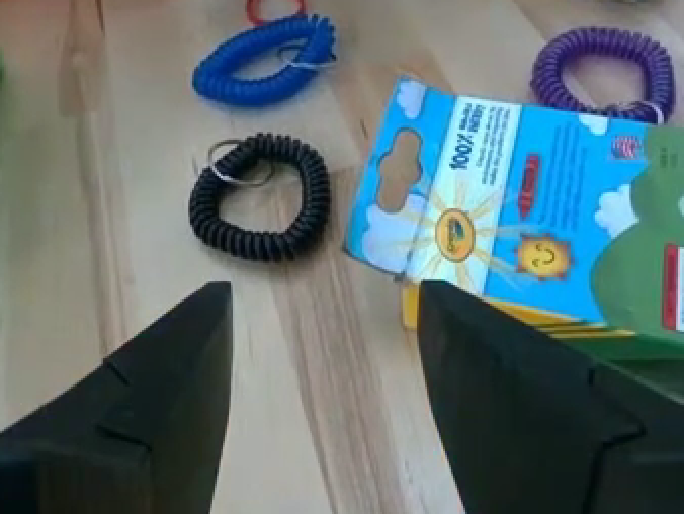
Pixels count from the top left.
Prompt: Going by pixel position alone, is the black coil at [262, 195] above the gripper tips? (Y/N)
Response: Y

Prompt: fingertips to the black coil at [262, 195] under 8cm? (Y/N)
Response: N

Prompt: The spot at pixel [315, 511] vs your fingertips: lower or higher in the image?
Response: lower

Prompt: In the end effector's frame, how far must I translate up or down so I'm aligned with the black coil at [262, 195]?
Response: down 2.5cm

